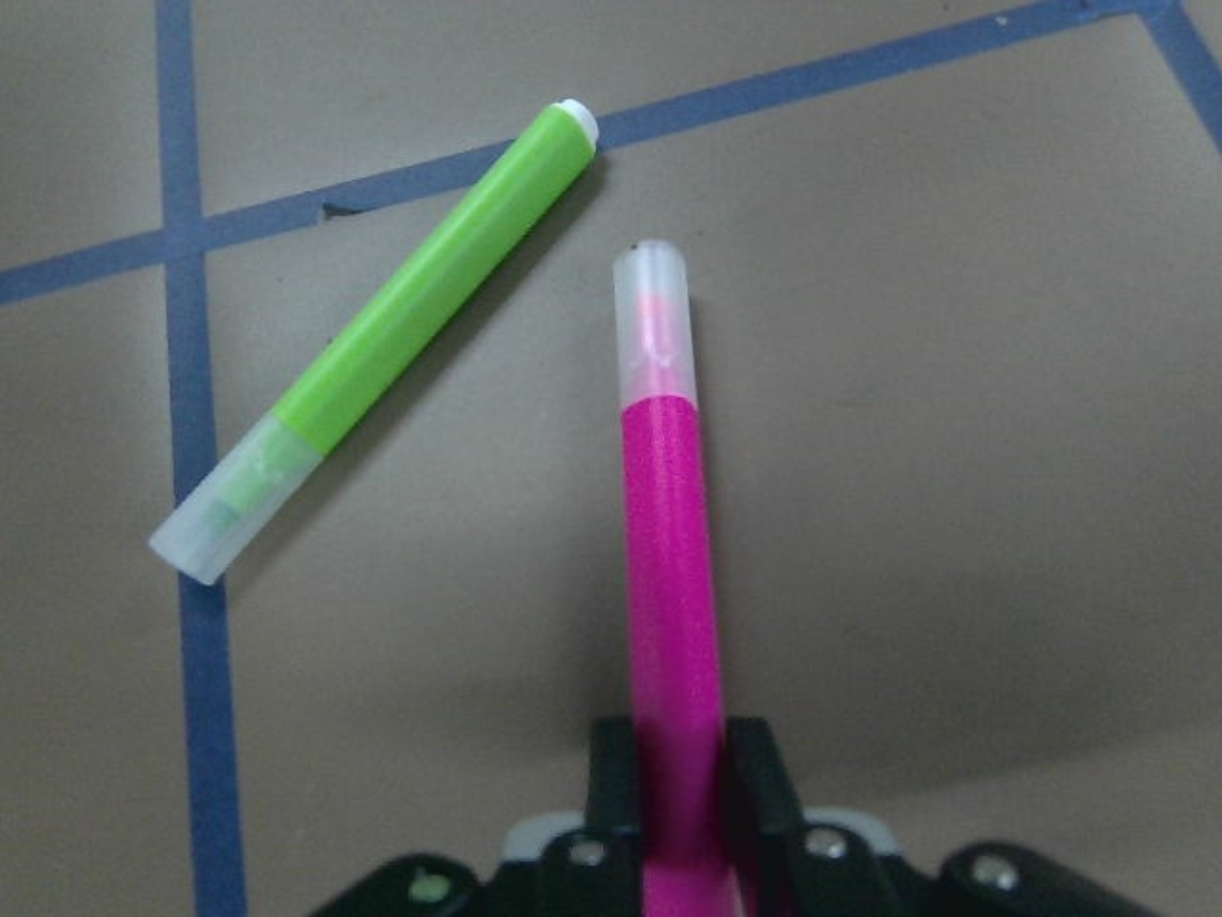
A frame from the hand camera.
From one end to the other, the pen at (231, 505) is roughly 13.2 cm.
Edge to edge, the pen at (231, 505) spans 1.5 cm.
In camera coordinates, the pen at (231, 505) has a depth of 18.1 cm.
